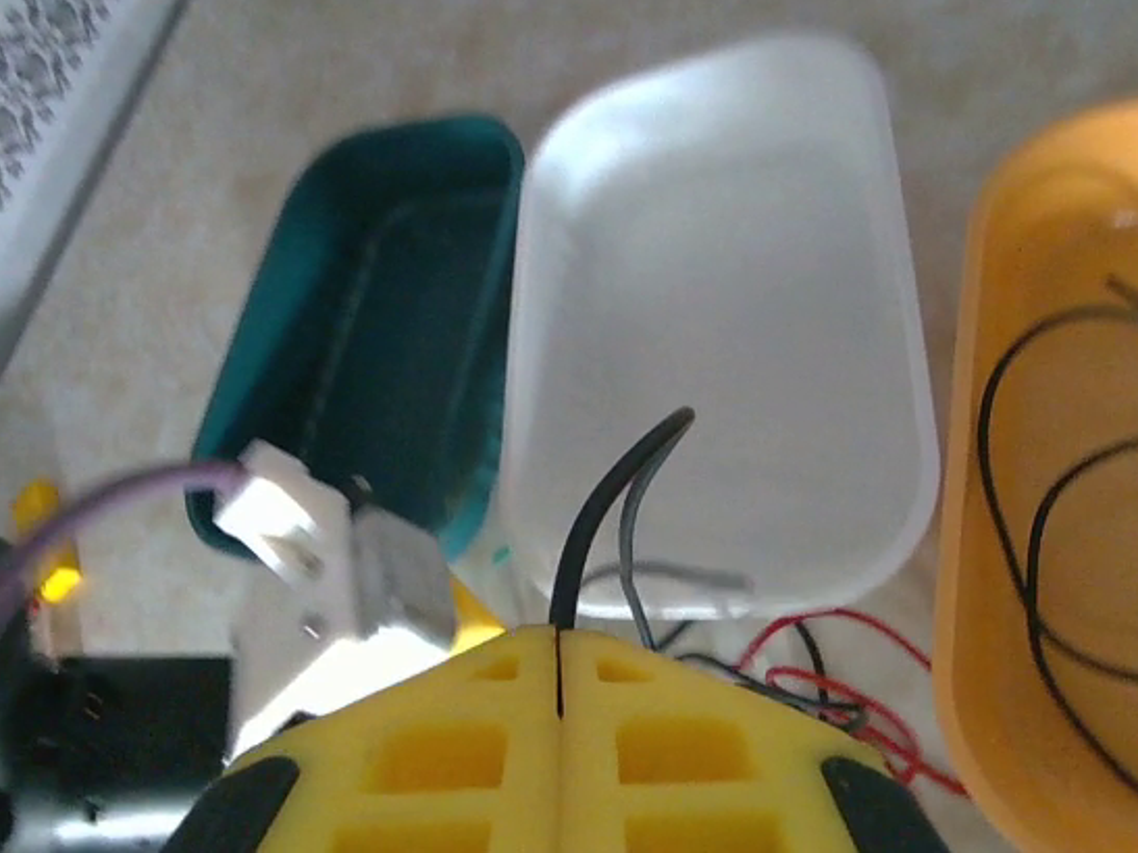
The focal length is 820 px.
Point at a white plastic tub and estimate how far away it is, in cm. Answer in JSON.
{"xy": [712, 244], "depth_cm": 40.2}
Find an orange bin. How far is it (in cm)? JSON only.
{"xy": [1111, 196], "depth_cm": 30.5}
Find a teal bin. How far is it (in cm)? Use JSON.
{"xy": [367, 358], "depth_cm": 48.1}
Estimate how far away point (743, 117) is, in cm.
39.9
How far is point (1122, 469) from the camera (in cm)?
28.8
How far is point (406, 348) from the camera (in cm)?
46.9
